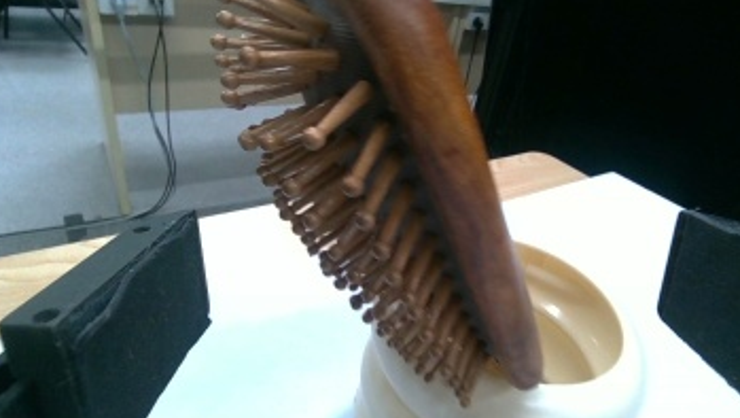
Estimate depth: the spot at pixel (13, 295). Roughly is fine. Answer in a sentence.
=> Its depth is about 0.29 m.
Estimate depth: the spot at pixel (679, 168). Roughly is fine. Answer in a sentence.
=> Its depth is about 1.01 m.
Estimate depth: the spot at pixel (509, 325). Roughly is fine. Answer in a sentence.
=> Its depth is about 0.10 m.
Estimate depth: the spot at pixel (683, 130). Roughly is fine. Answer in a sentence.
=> Its depth is about 0.99 m.
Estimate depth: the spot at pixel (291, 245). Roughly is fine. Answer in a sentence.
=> Its depth is about 0.35 m.
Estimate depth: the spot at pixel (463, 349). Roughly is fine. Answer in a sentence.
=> Its depth is about 0.12 m.
